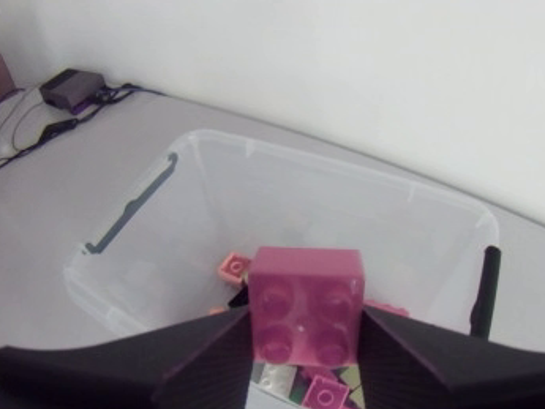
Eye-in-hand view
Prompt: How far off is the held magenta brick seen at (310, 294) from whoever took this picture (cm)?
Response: Looks like 9.4 centimeters.

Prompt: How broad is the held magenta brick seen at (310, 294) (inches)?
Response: It measures about 1.2 inches.

